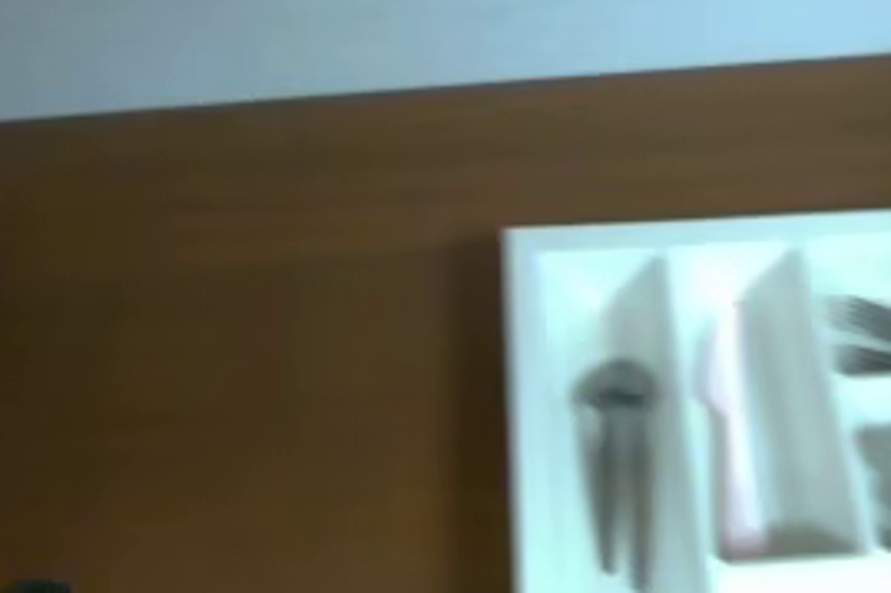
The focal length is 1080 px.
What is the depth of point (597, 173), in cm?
74.2
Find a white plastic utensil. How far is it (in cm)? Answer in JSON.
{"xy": [743, 531], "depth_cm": 58.2}
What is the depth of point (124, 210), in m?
0.716
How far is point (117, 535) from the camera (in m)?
0.579
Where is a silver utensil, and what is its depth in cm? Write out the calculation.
Location: (617, 385)
Opposite edges: (617, 359), (617, 571)
Size in the image = 571 − 359 = 212 px
Actual size ≈ 12.5 cm
Depth = focal length × actual size ÷ size in the image = 1080 × 12.5 ÷ 212 = 63.7 cm
